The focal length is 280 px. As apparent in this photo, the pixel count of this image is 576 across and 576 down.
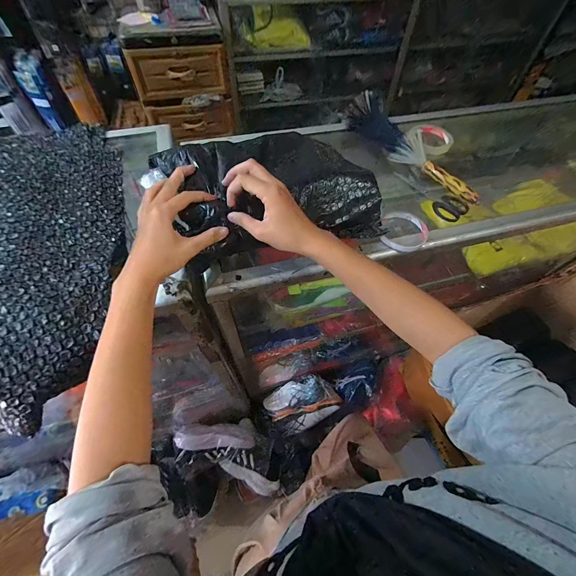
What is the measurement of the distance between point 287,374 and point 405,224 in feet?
2.567

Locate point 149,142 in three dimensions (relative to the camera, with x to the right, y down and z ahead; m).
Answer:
(-0.274, -0.289, 0.557)

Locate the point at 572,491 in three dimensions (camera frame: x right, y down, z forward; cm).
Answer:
(19.7, 14.1, 19.5)

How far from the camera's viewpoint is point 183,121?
1400 mm

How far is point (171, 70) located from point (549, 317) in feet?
5.741

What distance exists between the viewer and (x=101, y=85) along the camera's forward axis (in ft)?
4.919

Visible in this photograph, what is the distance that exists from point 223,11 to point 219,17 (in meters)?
0.054

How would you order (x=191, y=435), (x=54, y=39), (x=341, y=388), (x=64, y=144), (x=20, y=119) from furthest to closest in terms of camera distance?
(x=20, y=119) → (x=54, y=39) → (x=341, y=388) → (x=191, y=435) → (x=64, y=144)

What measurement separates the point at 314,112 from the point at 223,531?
2.068 m

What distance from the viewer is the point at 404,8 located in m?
1.384

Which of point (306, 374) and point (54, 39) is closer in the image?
point (306, 374)

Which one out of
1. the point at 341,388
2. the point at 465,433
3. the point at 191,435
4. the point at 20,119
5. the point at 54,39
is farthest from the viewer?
the point at 20,119

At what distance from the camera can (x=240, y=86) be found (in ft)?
5.070

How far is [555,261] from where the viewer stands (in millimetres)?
797

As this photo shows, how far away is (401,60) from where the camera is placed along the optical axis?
5.087 feet

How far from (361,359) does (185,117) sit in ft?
4.616

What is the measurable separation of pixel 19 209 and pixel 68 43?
1.542 meters

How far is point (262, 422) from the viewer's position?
1119 millimetres

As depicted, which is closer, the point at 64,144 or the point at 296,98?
the point at 64,144

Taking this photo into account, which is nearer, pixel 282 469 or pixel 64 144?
pixel 64 144

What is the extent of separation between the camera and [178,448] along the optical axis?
951 millimetres

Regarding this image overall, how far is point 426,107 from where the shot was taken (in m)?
1.961

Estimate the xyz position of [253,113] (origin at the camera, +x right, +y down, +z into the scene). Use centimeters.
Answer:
(-20.3, -101.6, 163.7)
